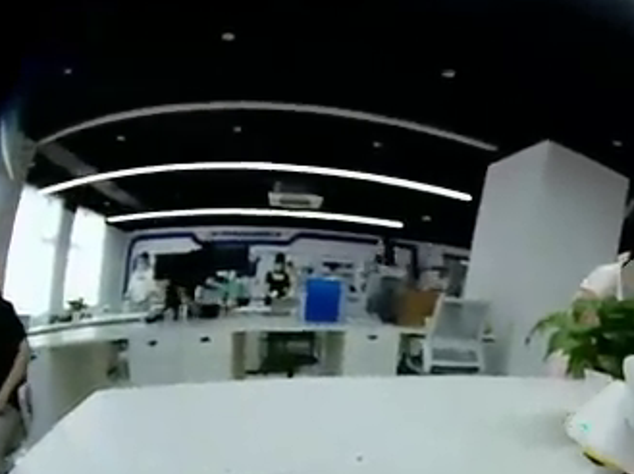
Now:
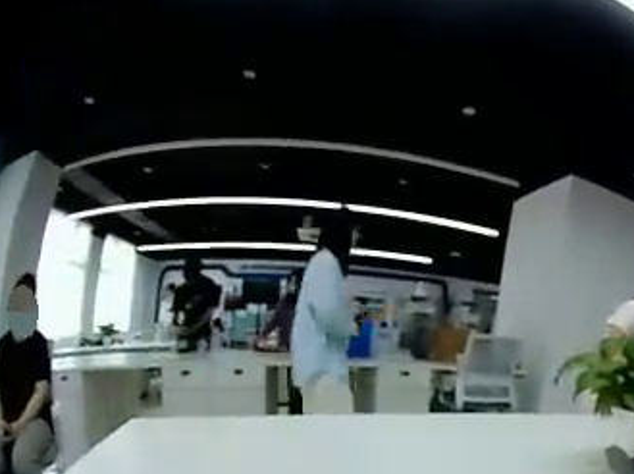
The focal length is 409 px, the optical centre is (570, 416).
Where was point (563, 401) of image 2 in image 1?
[533, 363]
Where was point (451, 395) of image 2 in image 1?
[419, 359]
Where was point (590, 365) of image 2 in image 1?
[563, 325]
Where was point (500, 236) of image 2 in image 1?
[472, 200]
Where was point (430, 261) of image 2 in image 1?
[401, 225]
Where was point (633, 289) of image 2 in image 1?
[606, 256]
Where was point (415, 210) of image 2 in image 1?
[387, 174]
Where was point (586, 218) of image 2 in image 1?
[561, 184]
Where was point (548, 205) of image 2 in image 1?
[522, 170]
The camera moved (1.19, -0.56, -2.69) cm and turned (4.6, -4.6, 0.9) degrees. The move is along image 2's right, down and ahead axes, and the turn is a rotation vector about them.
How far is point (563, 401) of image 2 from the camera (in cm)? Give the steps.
Match in image 1: (533, 363)
Lens distortion: small
Corrected for the turn = (533, 363) rotated by (-4.6, 4.6, -0.9) degrees = (566, 397)
Shift in y = 397 - 401 = -4 px, too small to triangulate
Depth by eye ~ 288.5 cm
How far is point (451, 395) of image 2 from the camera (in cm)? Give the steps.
Match in image 1: (419, 359)
Lens distortion: too large to triangulate
Depth by eye ~ 287.4 cm
